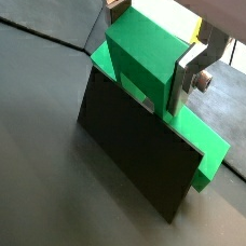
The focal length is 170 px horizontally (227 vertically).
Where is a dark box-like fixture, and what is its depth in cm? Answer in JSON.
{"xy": [135, 155], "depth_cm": 14.6}
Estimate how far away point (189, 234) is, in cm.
13.1
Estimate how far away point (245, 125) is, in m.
0.346
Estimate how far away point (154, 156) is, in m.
0.137
